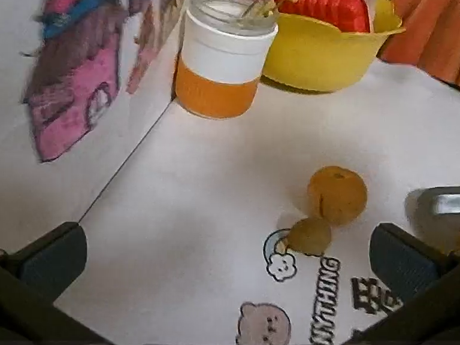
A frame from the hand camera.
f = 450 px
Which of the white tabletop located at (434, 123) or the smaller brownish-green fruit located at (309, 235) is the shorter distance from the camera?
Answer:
Should be the smaller brownish-green fruit.
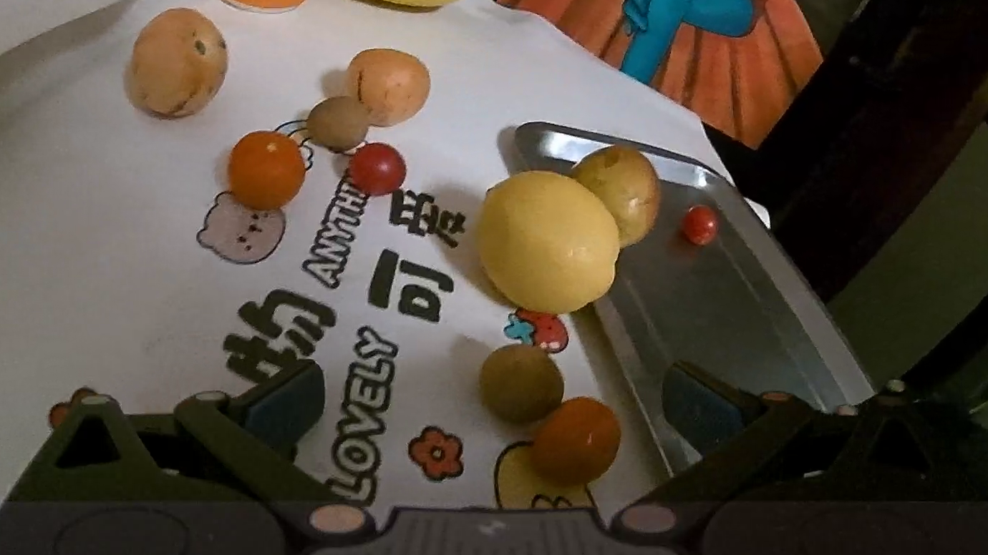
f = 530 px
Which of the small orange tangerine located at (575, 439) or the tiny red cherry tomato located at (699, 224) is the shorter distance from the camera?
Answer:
Should be the small orange tangerine.
